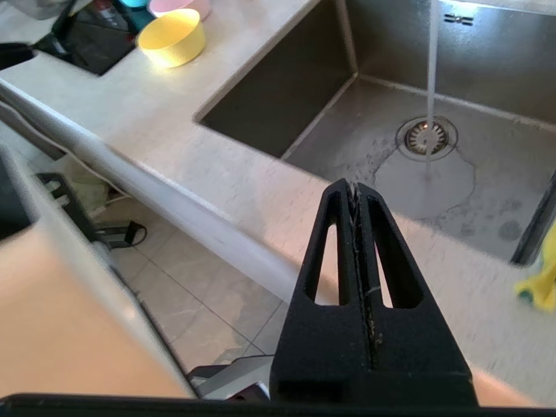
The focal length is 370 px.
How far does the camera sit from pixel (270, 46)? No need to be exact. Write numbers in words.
six hundred sixty-eight millimetres
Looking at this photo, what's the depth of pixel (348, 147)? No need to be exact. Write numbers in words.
seven hundred sixty-one millimetres
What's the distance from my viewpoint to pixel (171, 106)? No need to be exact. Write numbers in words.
six hundred forty-seven millimetres
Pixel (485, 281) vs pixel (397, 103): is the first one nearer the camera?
yes
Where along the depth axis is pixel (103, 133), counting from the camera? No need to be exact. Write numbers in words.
six hundred fifty-nine millimetres
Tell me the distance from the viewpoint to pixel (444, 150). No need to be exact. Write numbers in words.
six hundred eighty-three millimetres
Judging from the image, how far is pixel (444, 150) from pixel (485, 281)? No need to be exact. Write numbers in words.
four hundred eight millimetres
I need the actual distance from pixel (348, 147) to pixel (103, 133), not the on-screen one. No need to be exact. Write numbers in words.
four hundred forty-eight millimetres
